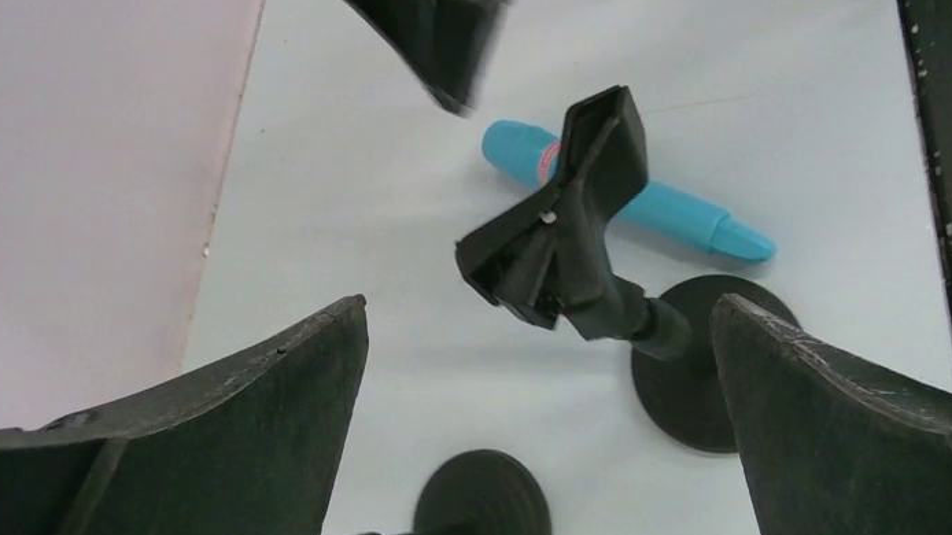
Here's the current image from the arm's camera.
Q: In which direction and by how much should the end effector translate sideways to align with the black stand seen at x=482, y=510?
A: Close to 0.041 m to the left.
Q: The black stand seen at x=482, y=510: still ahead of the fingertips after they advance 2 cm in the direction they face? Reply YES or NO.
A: YES
